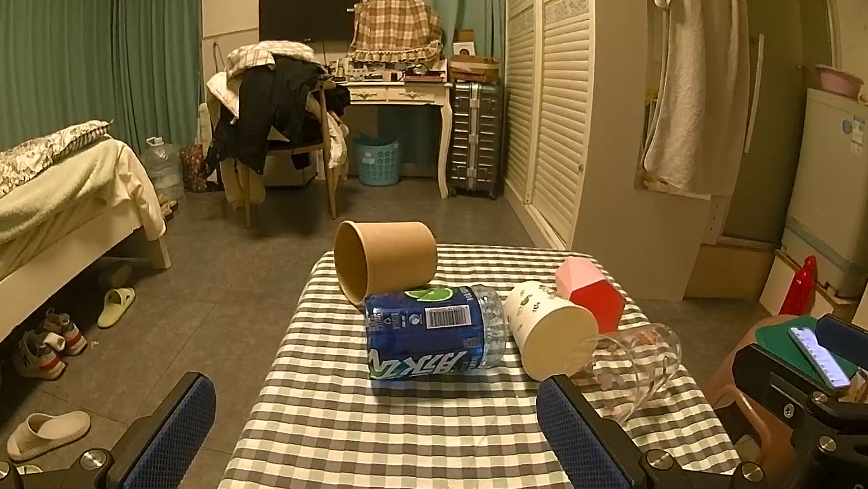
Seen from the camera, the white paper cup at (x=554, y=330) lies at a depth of 11.1 inches.
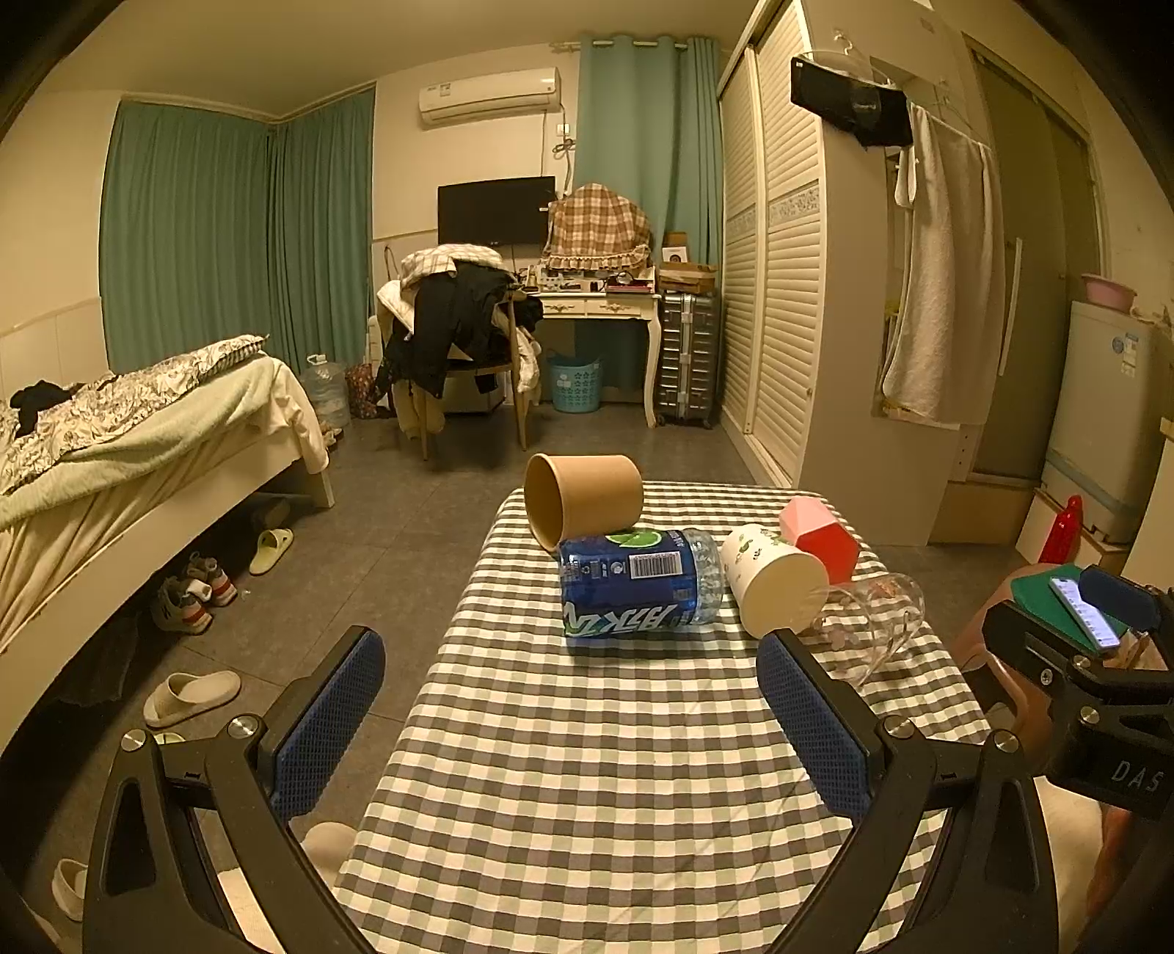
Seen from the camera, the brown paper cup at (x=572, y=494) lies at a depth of 15.0 inches.
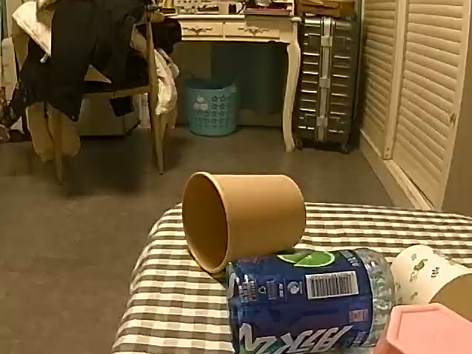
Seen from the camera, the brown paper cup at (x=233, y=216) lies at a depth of 14.5 inches.
